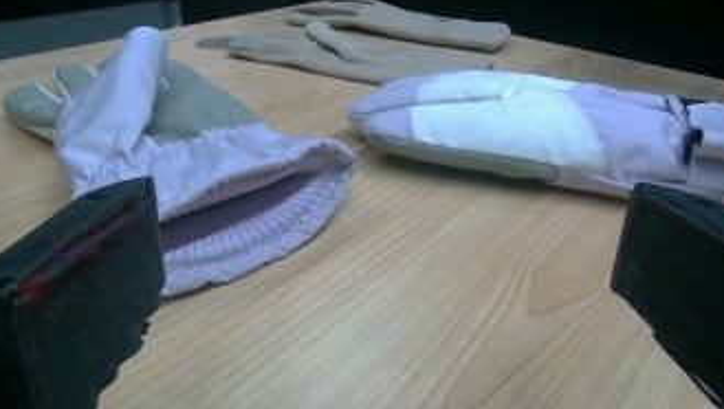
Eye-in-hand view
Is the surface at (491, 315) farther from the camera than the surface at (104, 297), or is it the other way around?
the surface at (491, 315)

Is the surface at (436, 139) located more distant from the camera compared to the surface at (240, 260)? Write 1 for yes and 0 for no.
1

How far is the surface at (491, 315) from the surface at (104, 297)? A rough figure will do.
6in

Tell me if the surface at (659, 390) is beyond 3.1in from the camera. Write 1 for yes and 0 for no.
1

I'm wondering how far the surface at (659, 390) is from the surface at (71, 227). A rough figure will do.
7in

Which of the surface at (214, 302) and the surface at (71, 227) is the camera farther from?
the surface at (214, 302)

